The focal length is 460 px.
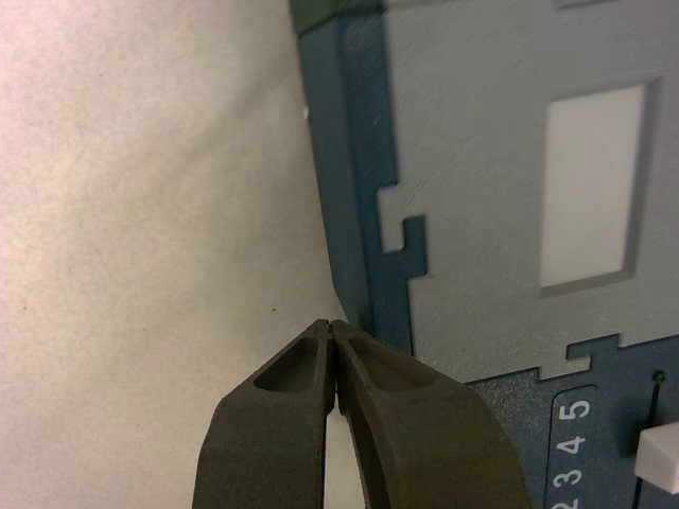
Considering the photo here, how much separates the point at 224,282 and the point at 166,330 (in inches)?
1.39

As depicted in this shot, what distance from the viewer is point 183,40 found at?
0.529ft

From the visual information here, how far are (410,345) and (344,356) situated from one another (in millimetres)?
28

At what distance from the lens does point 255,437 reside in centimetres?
7.2

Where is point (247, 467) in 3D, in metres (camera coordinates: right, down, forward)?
(-0.014, 0.032, 0.068)

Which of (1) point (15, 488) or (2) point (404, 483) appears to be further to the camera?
(1) point (15, 488)

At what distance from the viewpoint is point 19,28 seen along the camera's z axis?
0.148m

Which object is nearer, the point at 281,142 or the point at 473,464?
the point at 473,464

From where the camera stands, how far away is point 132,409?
215 mm

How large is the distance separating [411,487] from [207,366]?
6.36 inches

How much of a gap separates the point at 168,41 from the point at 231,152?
0.045m

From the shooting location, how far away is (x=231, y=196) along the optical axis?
0.612ft

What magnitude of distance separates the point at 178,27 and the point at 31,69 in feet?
0.177

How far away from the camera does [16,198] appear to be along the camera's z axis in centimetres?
16.8

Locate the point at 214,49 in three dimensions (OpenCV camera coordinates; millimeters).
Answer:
(-46, -75, 165)

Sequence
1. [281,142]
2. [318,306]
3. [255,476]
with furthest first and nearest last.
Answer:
[318,306] > [281,142] > [255,476]

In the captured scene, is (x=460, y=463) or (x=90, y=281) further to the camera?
(x=90, y=281)

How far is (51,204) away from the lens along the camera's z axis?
0.171 meters

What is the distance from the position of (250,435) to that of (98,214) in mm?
140

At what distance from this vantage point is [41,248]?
0.177 meters

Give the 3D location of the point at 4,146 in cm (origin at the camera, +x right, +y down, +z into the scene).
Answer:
(-12.4, -4.0, 16.0)

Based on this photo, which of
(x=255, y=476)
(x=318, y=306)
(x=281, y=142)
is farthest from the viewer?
(x=318, y=306)

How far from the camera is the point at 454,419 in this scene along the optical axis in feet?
0.257
